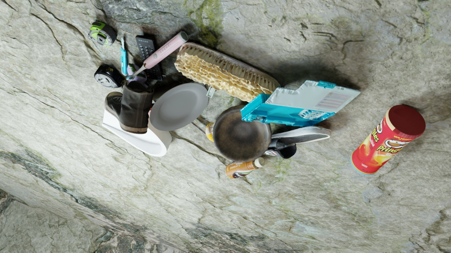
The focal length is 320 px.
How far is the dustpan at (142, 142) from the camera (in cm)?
115.7
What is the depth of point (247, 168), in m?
1.103
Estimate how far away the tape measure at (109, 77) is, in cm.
94.4
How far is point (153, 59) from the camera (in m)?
0.792
